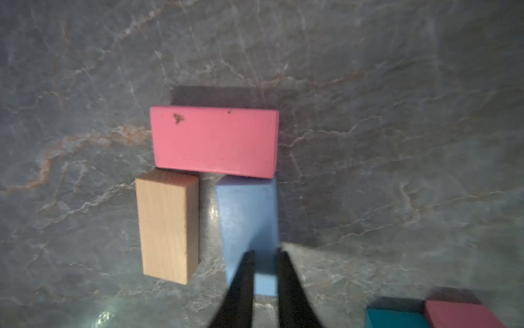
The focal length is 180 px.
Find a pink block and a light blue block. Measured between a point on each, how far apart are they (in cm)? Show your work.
Pink block: pixel (219, 140), depth ≈ 8.5 cm
Light blue block: pixel (248, 211), depth ≈ 8.6 cm
Gap in the image plane ≈ 3.3 cm
Depth gap = 8.6 - 8.5 = 0.1 cm
Distance = √(gap in the image plane² + depth gap²) = √(3.3² + 0.1²) = 3.3 cm
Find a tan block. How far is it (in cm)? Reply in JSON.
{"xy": [166, 190], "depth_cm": 9.7}
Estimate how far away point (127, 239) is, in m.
0.127
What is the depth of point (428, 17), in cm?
7.4
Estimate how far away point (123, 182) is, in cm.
11.7
